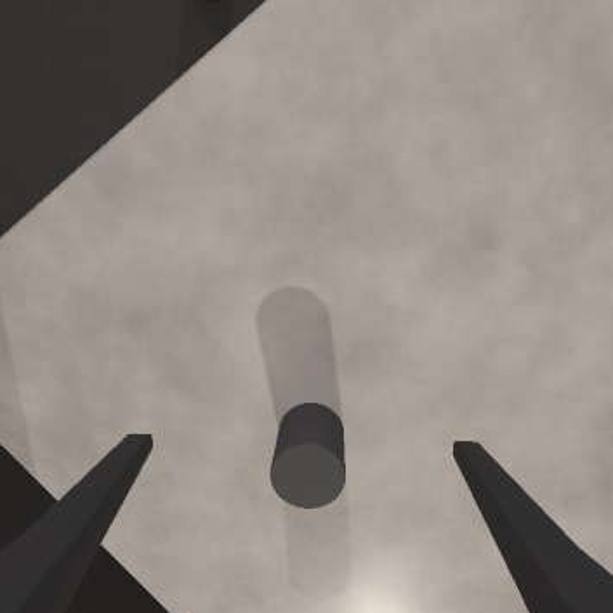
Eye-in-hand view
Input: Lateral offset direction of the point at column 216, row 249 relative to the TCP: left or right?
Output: For the point at column 216, row 249, it's left.
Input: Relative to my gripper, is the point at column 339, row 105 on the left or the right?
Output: The answer is right.
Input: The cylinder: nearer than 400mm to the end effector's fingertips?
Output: Yes
